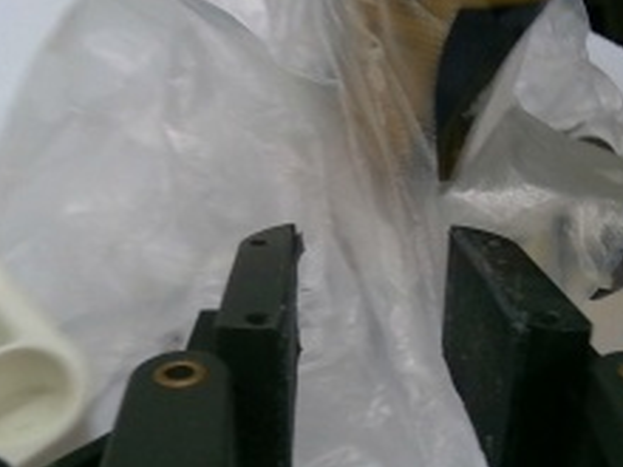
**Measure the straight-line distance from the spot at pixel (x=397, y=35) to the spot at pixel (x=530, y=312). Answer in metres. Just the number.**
0.090

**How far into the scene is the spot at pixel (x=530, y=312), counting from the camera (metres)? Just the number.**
0.079

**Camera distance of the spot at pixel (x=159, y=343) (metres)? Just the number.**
0.190

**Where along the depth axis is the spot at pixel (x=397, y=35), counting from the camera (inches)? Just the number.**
5.8

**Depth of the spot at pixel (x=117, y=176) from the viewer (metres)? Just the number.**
0.221

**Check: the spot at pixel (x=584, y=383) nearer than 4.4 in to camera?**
yes

